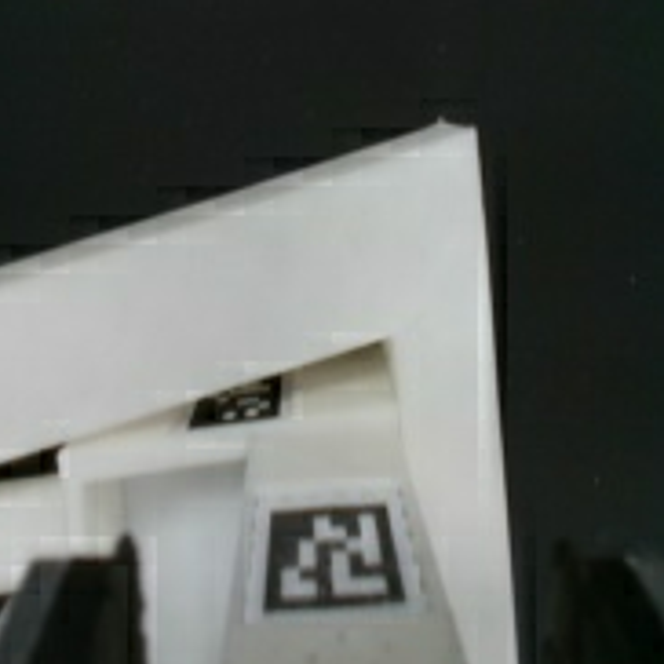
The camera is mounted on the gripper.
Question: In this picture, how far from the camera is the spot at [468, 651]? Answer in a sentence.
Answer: The camera is separated from the spot at [468, 651] by 12.7 cm.

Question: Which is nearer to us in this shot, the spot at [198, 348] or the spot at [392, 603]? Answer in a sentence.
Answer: In the comparison between the spot at [198, 348] and the spot at [392, 603], the closer to the camera is the spot at [392, 603].

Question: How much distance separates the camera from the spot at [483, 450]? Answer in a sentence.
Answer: The distance from the camera to the spot at [483, 450] is 12.3 cm.

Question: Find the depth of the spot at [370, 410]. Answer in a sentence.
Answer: Seen from the camera, the spot at [370, 410] lies at a depth of 12.3 cm.

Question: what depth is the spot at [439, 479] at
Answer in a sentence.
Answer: The spot at [439, 479] is at a depth of 12.4 cm.

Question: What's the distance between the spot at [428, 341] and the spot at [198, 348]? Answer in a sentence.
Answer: The straight-line distance between the spot at [428, 341] and the spot at [198, 348] is 4.8 cm.

